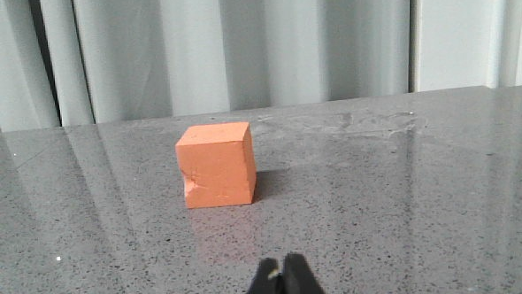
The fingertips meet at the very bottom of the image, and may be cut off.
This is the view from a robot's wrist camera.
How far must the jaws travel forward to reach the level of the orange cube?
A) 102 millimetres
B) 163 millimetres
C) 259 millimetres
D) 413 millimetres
C
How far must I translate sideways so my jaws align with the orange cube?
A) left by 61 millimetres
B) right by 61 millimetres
A
